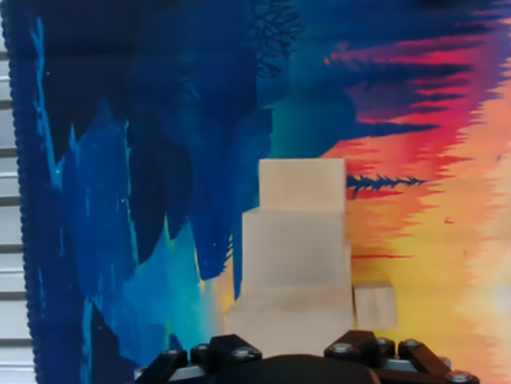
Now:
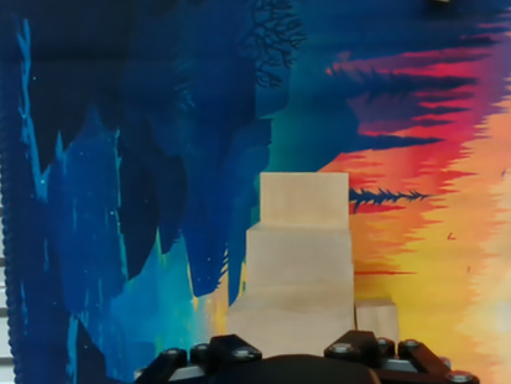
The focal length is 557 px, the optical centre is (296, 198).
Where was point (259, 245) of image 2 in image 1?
[255, 228]
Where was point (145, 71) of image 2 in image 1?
[151, 64]
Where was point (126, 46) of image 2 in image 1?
[133, 41]
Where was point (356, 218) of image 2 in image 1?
[355, 204]
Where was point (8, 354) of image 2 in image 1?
[27, 336]
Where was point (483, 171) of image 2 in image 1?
[478, 156]
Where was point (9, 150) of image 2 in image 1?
[25, 142]
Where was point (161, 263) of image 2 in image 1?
[169, 248]
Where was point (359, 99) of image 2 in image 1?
[357, 88]
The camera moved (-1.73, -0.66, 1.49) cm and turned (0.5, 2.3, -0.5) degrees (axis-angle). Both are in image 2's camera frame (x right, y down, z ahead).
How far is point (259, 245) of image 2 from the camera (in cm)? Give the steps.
Same point in image 1: (255, 228)
Lens distortion: small
With the camera's turn undone = (255, 228) rotated by (-0.5, -2.3, 0.5) degrees = (232, 233)
Parallax in x = 232 - 259 = -27 px
Pixels from centre = 232 - 296 = -64 px
Depth = (focal length * move right - pixels from centre * move ahead) / parallax = (557 * (-1.73) - (-64) * 1.49) / (-27) = (-963.61 - (-95.36)) / (-27) = -868.25 / (-27) = 32.2 cm
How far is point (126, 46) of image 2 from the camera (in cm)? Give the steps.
Same point in image 1: (133, 41)
Lens distortion: small
With the camera's turn undone = (133, 41) rotated by (-0.5, -2.3, 0.5) degrees = (110, 43)
Parallax in x = 110 - 126 = -16 px
Pixels from centre = 110 - 296 = -186 px
Depth = (focal length * move right - pixels from centre * move ahead) / parallax = (557 * (-1.73) - (-186) * 1.49) / (-16) = (-963.61 - (-277.14)) / (-16) = -686.47 / (-16) = 42.9 cm
